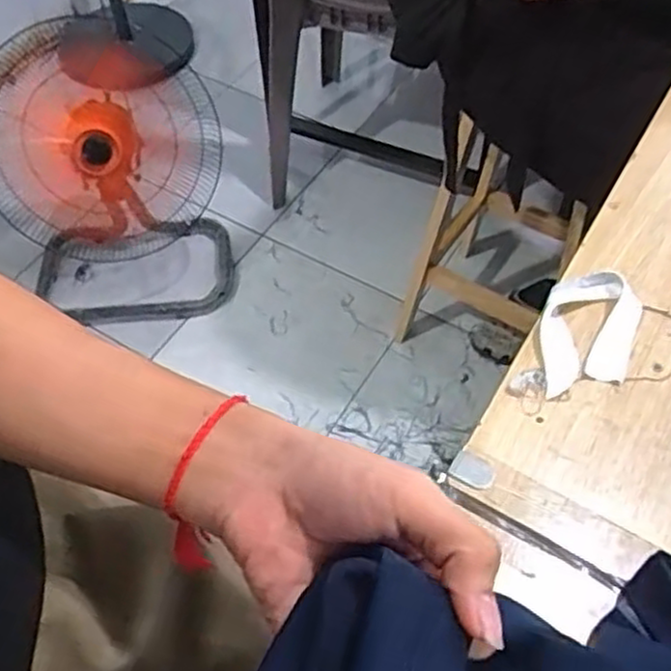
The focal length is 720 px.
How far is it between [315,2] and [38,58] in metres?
1.054

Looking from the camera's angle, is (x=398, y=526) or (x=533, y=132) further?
(x=533, y=132)

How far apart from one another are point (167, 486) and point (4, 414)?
8.7cm

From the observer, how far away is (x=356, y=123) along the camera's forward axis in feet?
7.651

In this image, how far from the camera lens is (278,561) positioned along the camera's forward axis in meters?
0.309

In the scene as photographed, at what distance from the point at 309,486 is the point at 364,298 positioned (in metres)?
1.331

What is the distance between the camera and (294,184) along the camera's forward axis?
77.64 inches

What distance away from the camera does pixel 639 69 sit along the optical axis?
0.788m

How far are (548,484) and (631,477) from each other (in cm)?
5.5

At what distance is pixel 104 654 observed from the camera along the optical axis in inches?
15.67

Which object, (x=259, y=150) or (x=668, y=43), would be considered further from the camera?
(x=259, y=150)

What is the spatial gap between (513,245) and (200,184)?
0.786 m

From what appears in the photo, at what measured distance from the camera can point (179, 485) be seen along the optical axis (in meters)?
0.328

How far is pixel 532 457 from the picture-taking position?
49.7 centimetres

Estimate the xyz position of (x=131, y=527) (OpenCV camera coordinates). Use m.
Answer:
(-0.120, 0.113, 0.425)

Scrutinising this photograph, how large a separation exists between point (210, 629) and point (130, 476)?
139 mm

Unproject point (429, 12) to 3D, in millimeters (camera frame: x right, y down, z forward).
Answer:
(122, -421, 937)

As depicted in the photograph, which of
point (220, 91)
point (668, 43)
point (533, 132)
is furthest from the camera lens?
point (220, 91)

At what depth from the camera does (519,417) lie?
1.688 ft

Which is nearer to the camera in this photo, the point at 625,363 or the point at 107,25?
the point at 625,363

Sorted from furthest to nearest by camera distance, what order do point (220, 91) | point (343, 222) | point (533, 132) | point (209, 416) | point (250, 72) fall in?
point (250, 72) → point (220, 91) → point (343, 222) → point (533, 132) → point (209, 416)

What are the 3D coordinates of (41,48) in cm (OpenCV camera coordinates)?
(-85.2, -83.2, 208.1)

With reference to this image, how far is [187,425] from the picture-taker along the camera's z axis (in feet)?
1.121
